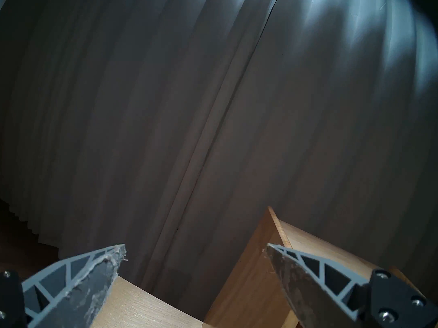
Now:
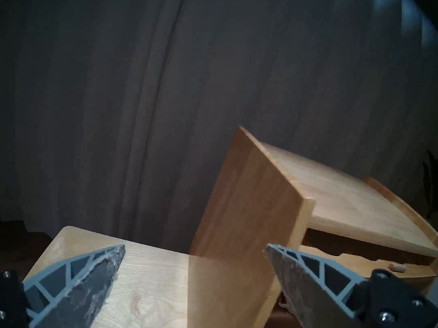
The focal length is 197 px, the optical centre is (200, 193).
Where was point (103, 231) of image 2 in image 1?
[127, 277]
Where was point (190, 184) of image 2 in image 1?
[220, 250]
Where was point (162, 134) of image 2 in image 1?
[202, 199]
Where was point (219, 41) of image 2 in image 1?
[264, 126]
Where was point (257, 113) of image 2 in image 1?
[295, 192]
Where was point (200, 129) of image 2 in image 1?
[238, 200]
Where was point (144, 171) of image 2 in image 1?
[179, 229]
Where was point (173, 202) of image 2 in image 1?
[200, 265]
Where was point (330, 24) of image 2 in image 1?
[371, 112]
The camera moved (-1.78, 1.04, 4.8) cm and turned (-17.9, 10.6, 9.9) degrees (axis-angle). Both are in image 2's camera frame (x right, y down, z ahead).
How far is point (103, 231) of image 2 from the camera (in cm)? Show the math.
Same point in image 1: (127, 277)
Lens distortion: small
With the camera's turn undone = (127, 277) rotated by (17.9, -10.6, -9.9) degrees = (102, 229)
Disparity in y = 229 - 231 = -2 px, too small to triangulate
Depth by eye ≈ 122.7 cm
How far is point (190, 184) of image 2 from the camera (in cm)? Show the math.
Same point in image 1: (220, 250)
Lens distortion: small
With the camera's turn undone = (220, 250) rotated by (17.9, -10.6, -9.9) degrees = (187, 186)
Disparity in x = 187 - 190 = -3 px, too small to triangulate
Depth by eye ≈ 109.4 cm
